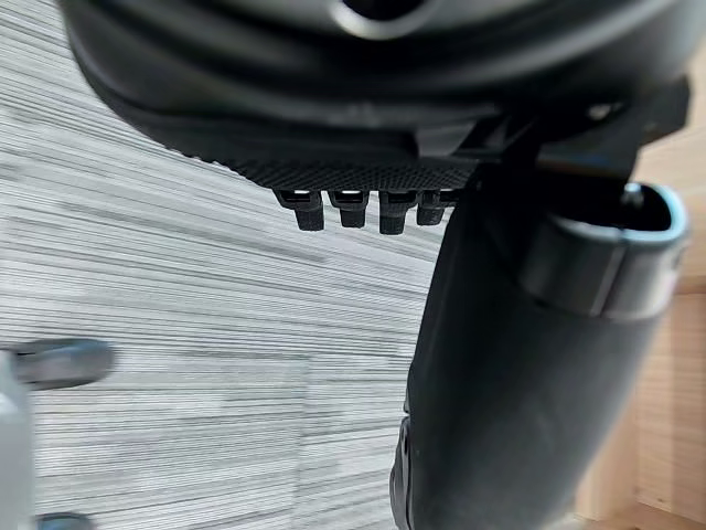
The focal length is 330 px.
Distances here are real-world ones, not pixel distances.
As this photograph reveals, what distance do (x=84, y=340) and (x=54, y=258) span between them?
125 mm

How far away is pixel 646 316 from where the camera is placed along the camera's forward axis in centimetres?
4.5

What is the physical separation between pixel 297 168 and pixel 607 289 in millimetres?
55

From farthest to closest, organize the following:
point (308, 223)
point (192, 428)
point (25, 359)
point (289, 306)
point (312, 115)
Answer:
point (289, 306), point (192, 428), point (25, 359), point (308, 223), point (312, 115)

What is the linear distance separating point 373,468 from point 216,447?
0.360 m

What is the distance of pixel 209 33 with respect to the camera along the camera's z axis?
3.9 centimetres

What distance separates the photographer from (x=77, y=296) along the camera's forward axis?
486 millimetres

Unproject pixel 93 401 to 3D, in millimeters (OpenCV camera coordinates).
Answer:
(-409, 178, 490)

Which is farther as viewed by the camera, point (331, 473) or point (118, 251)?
point (331, 473)

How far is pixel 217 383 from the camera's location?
0.590 m

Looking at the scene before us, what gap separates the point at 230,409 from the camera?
599 mm

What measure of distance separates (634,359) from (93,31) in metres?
0.085

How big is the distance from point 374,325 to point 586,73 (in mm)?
765

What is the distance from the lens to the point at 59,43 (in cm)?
48.7

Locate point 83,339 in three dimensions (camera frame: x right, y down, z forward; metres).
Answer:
(-0.420, 0.085, 0.486)

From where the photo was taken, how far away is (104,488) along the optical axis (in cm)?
48.9

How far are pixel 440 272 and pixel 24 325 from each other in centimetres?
62.9

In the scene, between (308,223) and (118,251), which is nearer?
(308,223)

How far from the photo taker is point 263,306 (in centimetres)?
64.3

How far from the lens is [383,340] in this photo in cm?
80.8

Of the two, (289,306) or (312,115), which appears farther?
(289,306)

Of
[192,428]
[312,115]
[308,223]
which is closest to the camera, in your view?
[312,115]

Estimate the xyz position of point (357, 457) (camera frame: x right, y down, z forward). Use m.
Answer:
(-0.023, 0.396, 0.744)
